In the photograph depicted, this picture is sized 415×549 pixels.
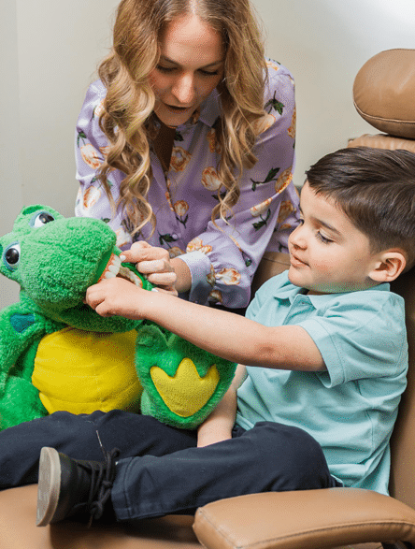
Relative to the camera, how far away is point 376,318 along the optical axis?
36.1 inches

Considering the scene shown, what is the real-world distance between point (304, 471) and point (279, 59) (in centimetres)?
154

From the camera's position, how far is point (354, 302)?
939 mm

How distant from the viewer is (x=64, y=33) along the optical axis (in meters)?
1.75

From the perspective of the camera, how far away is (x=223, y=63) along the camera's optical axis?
113cm

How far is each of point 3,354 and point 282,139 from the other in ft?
2.32

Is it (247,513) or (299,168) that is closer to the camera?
(247,513)

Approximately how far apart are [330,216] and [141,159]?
0.45 metres

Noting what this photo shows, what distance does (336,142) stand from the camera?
219 centimetres

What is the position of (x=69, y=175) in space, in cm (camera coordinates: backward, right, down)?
(-191, -42, -31)

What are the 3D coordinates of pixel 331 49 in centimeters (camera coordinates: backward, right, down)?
(-206, 42, -77)

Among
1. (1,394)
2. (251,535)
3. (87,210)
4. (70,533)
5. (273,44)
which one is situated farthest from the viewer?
(273,44)

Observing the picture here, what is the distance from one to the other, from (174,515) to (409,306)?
1.64 ft

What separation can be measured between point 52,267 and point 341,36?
1.62 m

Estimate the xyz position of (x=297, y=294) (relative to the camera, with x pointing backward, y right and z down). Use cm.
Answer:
(-106, 15, 3)

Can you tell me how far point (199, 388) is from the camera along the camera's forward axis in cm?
91

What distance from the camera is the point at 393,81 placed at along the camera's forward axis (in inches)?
42.8

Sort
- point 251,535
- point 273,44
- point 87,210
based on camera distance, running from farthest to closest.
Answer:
1. point 273,44
2. point 87,210
3. point 251,535

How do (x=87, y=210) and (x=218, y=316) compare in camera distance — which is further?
(x=87, y=210)

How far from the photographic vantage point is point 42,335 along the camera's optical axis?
98 centimetres

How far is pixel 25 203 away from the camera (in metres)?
1.89

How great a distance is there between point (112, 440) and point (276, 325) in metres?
0.33

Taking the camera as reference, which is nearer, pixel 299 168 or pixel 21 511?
pixel 21 511
